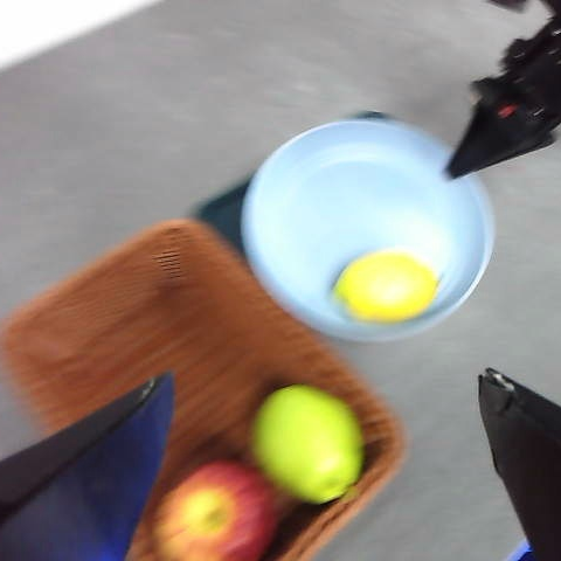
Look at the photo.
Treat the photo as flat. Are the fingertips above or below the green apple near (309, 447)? In the photo, the fingertips are above the green apple near (309, 447).
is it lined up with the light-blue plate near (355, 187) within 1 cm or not no
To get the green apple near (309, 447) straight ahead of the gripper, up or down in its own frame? Go down.
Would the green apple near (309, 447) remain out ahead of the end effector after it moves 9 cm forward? yes
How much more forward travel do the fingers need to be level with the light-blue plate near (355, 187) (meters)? About 0.383 m.
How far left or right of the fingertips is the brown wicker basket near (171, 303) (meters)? Maybe 0.150 m left.
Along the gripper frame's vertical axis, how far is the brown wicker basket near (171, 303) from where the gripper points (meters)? It's 0.125 m down in the gripper's frame.
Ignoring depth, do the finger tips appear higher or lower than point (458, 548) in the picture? The finger tips are higher in the picture.
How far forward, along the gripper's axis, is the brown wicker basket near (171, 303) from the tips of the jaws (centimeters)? About 35.1 cm.
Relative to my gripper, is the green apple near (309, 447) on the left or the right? I'd say left.
